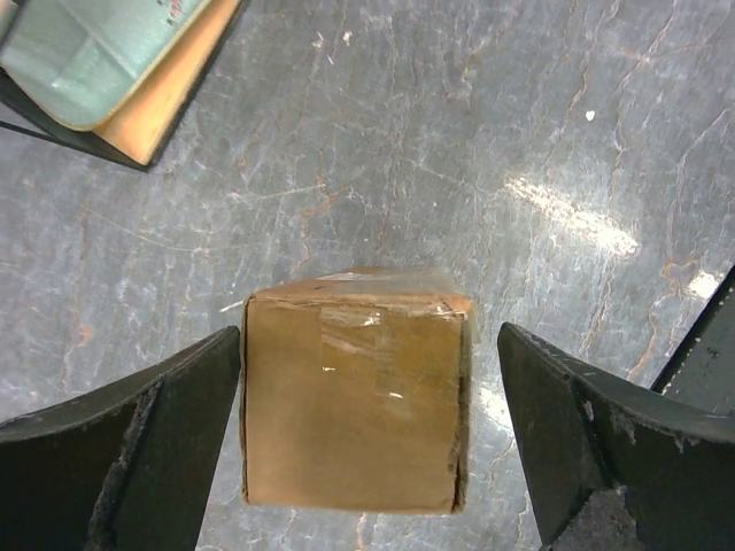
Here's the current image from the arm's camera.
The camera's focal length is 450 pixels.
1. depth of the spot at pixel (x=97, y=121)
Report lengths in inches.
14.2 inches
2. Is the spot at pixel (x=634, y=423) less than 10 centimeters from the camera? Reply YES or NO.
YES
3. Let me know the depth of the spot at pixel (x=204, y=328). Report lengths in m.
0.396 meters
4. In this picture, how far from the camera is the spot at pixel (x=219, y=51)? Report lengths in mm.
381 millimeters
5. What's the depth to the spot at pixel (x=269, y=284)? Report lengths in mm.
386 millimeters
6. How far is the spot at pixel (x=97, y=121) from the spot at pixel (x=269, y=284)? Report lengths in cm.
19.0 centimeters
